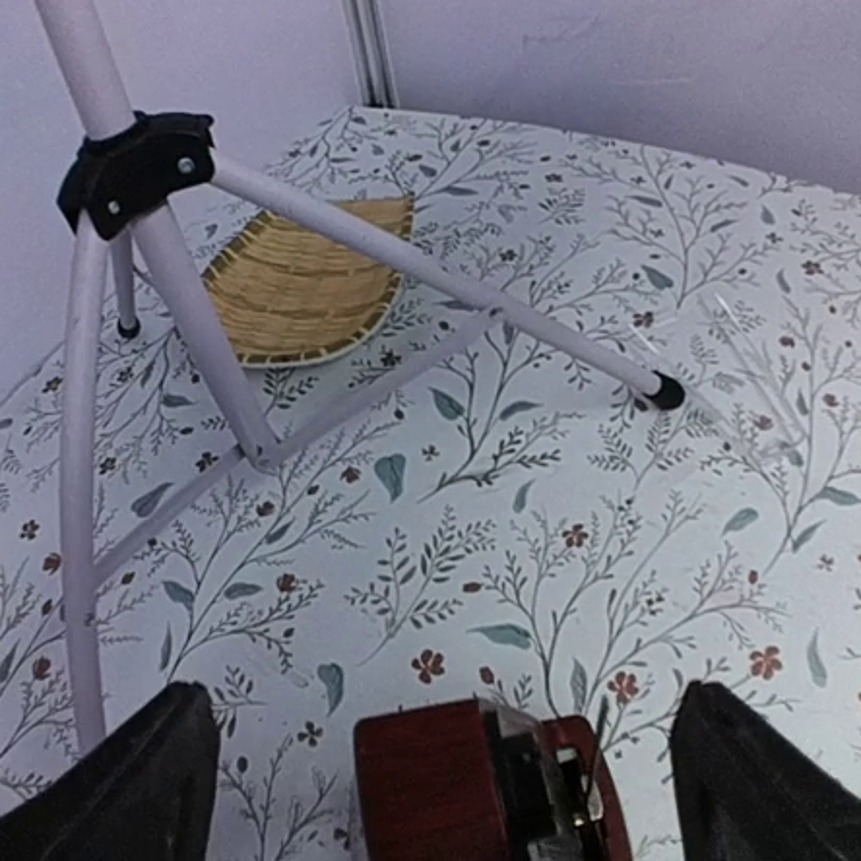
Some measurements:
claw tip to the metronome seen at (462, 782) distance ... 0.8 inches
